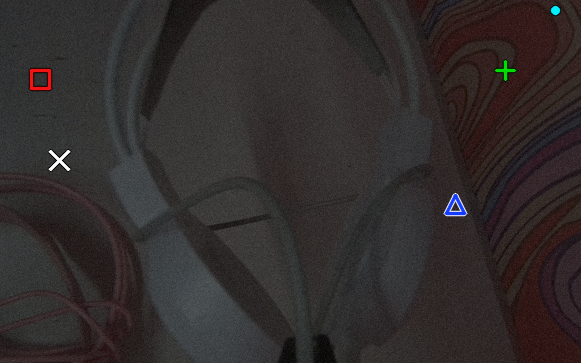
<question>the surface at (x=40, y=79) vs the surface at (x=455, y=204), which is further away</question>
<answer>The surface at (x=455, y=204).</answer>
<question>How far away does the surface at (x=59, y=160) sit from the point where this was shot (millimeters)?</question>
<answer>312mm.</answer>
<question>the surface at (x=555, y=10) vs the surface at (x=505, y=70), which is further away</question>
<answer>The surface at (x=505, y=70).</answer>
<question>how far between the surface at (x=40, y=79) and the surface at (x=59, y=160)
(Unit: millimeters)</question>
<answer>77mm.</answer>
